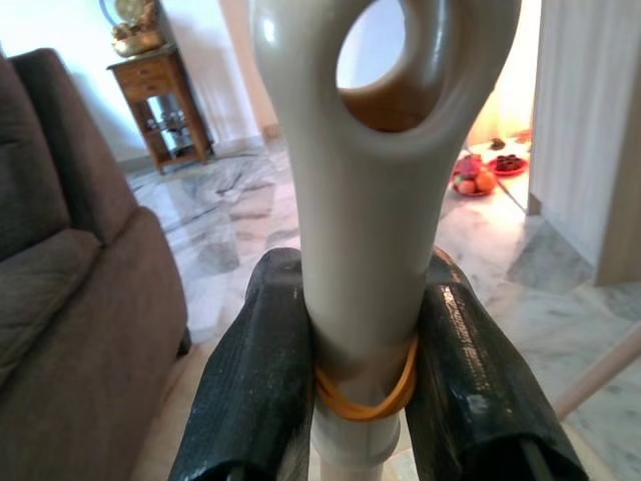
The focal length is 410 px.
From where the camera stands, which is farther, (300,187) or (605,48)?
(605,48)

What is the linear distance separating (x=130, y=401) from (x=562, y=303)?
1.070m

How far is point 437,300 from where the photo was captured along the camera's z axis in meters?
0.068

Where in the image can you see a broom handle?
(376,199)

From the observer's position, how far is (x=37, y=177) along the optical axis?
0.798 meters

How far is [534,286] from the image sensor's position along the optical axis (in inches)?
45.38

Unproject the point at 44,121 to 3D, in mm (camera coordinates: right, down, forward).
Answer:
(-574, -240, 829)

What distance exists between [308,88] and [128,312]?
0.921m

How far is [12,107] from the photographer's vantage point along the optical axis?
773 millimetres

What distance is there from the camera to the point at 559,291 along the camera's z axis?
3.665 ft

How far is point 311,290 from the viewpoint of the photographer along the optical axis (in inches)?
2.59

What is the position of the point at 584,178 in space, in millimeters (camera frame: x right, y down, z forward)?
(679, -158, 1065)

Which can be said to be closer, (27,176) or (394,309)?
(394,309)

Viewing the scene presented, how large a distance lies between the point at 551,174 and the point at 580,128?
0.706ft

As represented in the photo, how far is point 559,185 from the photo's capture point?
1200 millimetres

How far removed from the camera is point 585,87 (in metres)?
0.989

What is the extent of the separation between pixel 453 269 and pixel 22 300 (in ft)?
2.907

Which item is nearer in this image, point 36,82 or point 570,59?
point 36,82
